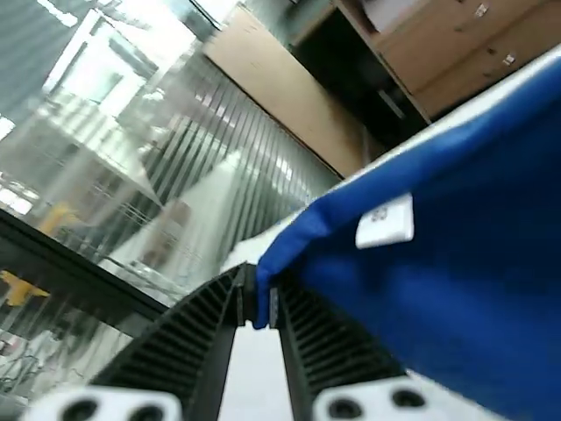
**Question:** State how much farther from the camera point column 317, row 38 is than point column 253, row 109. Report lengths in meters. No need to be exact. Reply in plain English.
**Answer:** With point column 253, row 109 set to zero depth, point column 317, row 38 sits at 0.5 m.

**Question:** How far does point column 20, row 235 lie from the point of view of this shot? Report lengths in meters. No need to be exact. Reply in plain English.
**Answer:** Relative to the camera, point column 20, row 235 sits at a depth of 0.6 m.

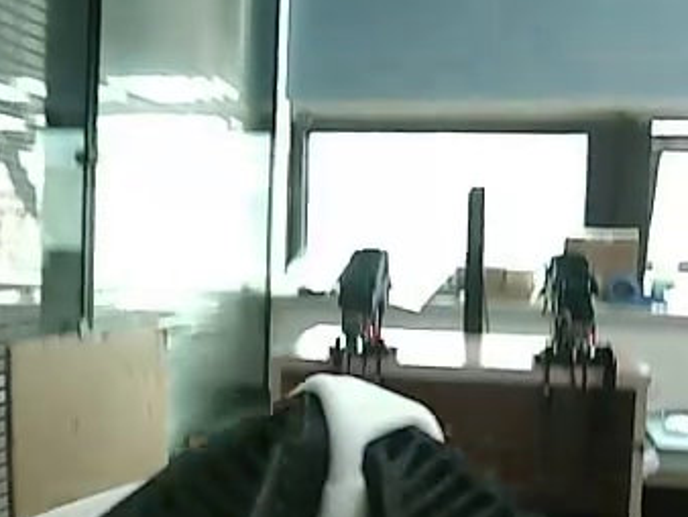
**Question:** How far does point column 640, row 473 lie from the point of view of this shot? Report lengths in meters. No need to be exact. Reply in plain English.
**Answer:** Relative to the camera, point column 640, row 473 sits at a depth of 1.3 m.

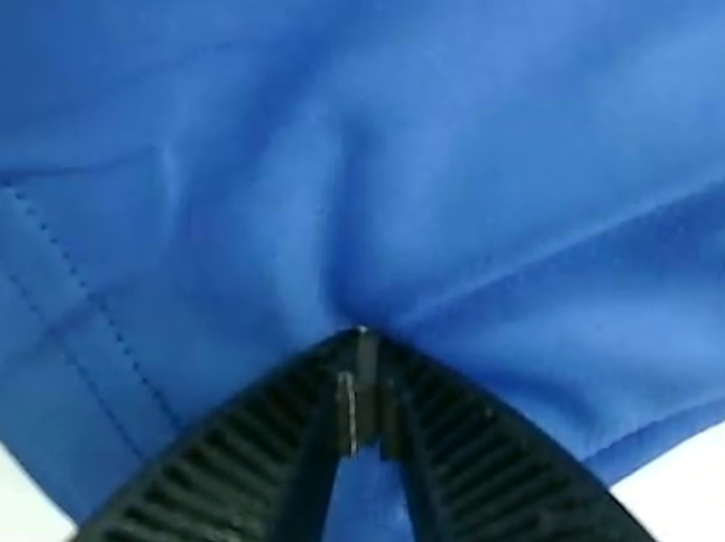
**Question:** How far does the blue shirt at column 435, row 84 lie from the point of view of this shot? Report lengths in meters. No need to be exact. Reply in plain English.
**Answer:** Relative to the camera, the blue shirt at column 435, row 84 sits at a depth of 0.1 m.

